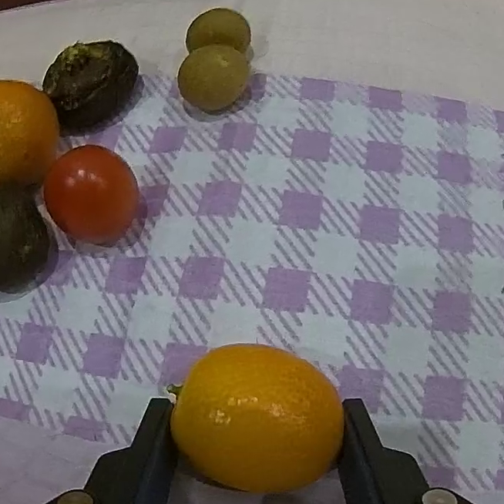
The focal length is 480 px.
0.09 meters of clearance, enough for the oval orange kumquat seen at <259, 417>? yes
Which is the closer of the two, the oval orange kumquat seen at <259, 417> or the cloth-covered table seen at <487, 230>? the oval orange kumquat
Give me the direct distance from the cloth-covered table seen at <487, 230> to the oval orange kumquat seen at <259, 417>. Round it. 0.10 meters
